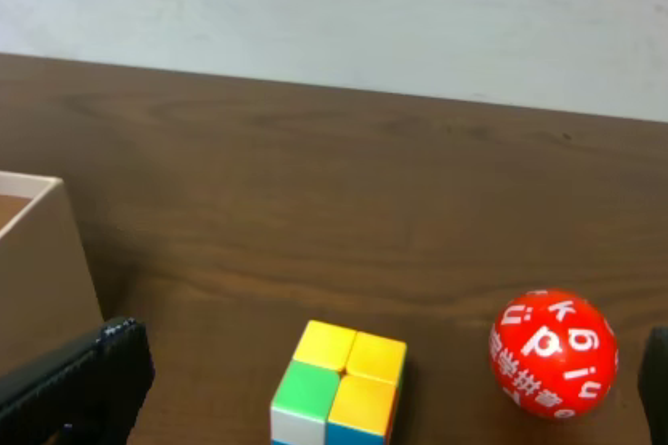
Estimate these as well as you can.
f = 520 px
pointing at the colour cube: required horizontal and vertical move
Give it in mm. Answer in JSON. Count left and down as positive.
Answer: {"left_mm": 21, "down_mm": 104}
Tell me the sideways distance I'd have to cover to line up with the red lettered ball. Give it in mm. Answer in JSON. Positive means left.
Answer: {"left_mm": -77}
